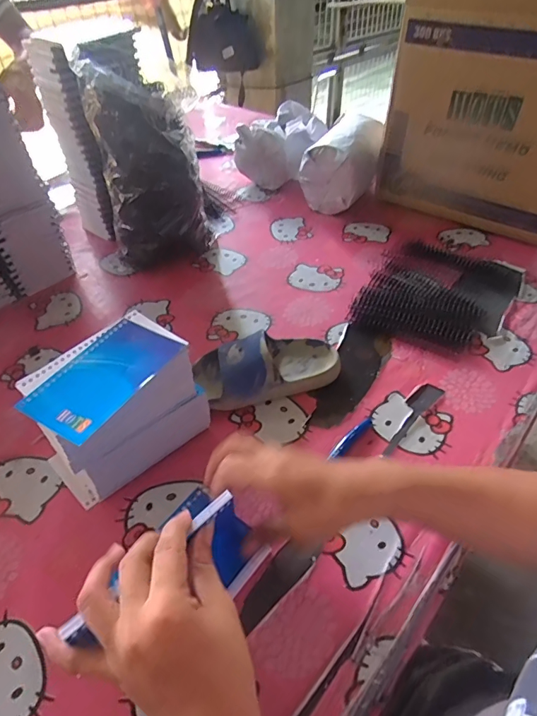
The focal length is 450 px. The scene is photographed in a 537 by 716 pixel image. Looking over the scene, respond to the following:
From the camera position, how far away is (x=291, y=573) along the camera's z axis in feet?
1.390

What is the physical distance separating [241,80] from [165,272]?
1.762 metres

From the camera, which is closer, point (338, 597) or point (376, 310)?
point (338, 597)

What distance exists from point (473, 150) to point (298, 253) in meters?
0.314

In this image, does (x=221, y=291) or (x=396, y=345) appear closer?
(x=396, y=345)

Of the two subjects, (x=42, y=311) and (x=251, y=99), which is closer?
(x=42, y=311)

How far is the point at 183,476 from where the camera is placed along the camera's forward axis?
455mm

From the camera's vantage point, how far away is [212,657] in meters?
0.246

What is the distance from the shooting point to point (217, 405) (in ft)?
1.623

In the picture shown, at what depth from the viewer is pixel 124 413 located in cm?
39.3

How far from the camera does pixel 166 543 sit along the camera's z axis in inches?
11.07

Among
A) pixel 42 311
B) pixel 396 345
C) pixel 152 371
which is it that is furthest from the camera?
pixel 42 311

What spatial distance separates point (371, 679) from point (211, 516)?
168 millimetres

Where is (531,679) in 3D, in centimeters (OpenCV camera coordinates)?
(13.0, 15.9, 22.3)

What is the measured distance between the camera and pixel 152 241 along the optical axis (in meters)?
0.686

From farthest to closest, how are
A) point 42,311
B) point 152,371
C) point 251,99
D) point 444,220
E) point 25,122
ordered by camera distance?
1. point 251,99
2. point 25,122
3. point 444,220
4. point 42,311
5. point 152,371

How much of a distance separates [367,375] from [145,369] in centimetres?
26.9

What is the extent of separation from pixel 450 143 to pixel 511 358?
0.384 meters

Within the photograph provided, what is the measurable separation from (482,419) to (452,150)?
0.474 m

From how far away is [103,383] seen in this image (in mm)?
391

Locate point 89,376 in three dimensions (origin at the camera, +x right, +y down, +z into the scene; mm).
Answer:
(-158, 16, 398)

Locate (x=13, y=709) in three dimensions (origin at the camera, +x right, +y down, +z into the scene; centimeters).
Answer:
(-18.3, 25.2, 32.3)

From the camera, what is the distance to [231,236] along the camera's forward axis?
78.8 centimetres
